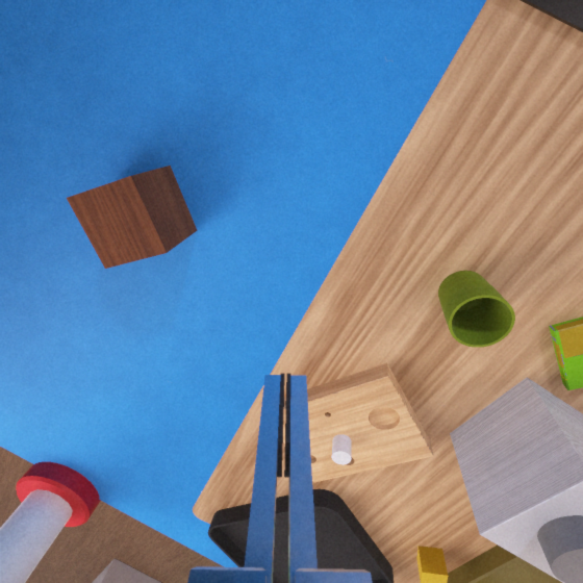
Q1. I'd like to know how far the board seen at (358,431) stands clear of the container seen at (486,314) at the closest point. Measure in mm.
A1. 59 millimeters.

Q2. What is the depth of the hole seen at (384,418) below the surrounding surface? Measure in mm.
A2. 5 millimeters.

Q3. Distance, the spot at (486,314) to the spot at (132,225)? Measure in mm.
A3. 217 millimeters.

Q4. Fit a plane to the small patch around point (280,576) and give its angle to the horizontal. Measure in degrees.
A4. 0°.

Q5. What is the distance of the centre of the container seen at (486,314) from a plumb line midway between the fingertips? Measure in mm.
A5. 97 millimeters.

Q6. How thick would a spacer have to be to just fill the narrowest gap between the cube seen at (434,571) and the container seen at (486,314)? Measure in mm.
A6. 273 millimeters.

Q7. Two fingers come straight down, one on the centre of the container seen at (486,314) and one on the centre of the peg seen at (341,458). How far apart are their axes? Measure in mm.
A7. 151 millimeters.

